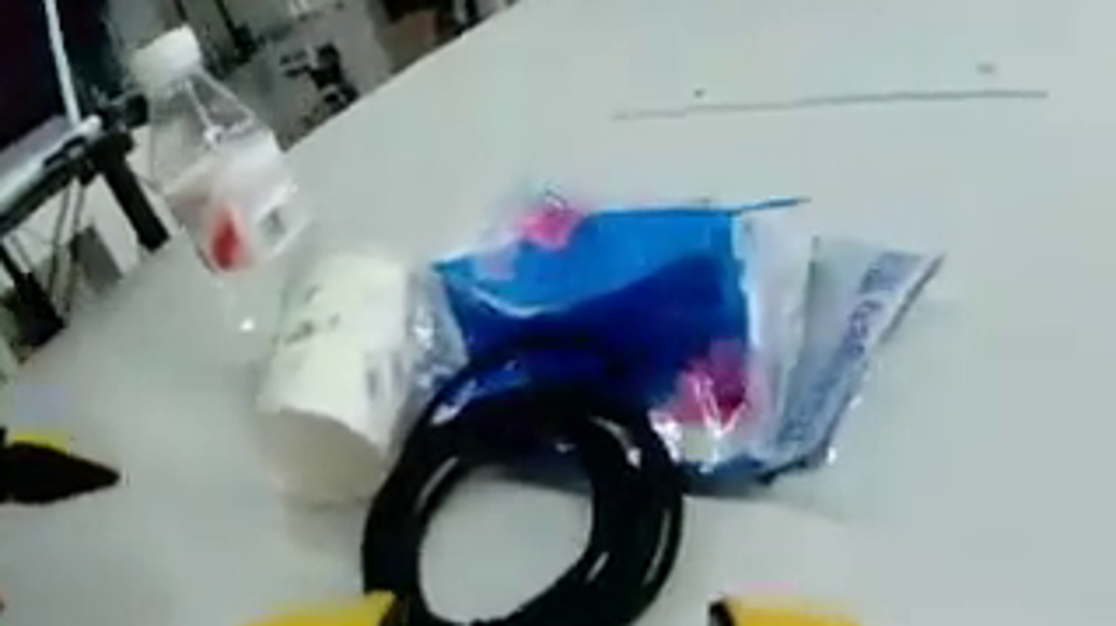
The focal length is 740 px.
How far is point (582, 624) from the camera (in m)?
0.171
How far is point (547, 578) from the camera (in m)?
0.205
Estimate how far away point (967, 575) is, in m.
0.154
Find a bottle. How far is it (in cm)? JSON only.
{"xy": [218, 166], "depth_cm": 30.4}
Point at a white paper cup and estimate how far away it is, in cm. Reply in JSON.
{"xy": [344, 361], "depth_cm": 24.9}
